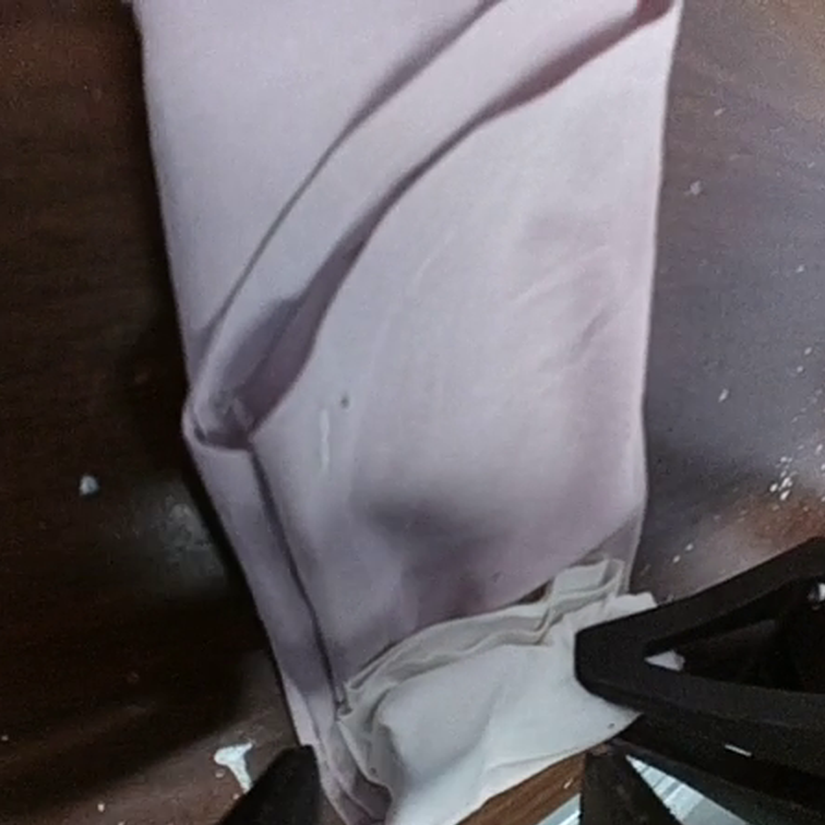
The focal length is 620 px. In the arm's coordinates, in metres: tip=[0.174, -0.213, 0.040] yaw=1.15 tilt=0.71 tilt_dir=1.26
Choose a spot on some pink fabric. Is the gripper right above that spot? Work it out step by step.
Pink fabric: at (412, 185)
Going straight down, the gripper lands at: (427, 755)
Error right in the picture ≈ 0.012 m, after correcting for the viewing angle (in raw pixels, the point is left of the landing spot)
Error up in the picture ≈ 0.090 m
Picture right, in the arm's axes = (cos(yaw), sin(yaw)) = (cos(1.15), sin(1.15)) = (0.408, 0.913)
Picture up, in the arm's axes = (-sin(yaw), cos(yaw)) = (-0.913, 0.408)
Move = error right × picture right + error up × picture up = 0.012 × (0.408, 0.913) + 0.090 × (-0.913, 0.408) = (-0.077, 0.048) m
Target = tip + move = (0.174, -0.213) + (-0.077, 0.048) = (0.097, -0.165) m
Distance to move = √((-0.077)² + 0.048²) = 0.091 m
Lined up (within 0.02 m)? 0.091 ≥ 0.02, so no
